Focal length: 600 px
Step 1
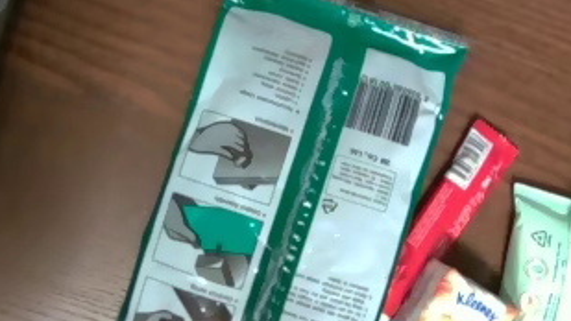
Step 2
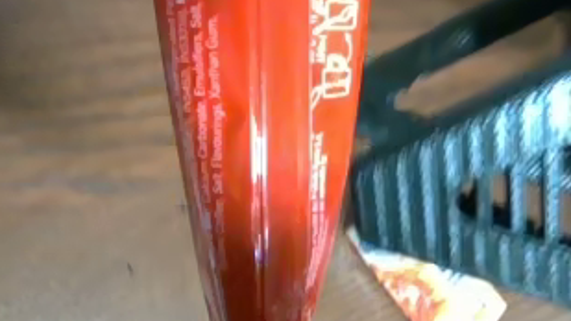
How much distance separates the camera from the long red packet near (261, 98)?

2.7 inches

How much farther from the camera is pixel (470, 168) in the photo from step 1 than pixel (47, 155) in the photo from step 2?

2.8 inches

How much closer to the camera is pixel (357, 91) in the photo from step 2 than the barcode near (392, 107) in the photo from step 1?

9.9 inches

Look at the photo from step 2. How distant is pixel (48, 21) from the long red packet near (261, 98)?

10.0 inches

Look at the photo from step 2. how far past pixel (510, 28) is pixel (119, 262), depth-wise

5.2 inches

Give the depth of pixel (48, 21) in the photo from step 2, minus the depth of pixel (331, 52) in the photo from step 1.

-1.7 inches

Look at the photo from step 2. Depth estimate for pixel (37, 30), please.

11.1 inches

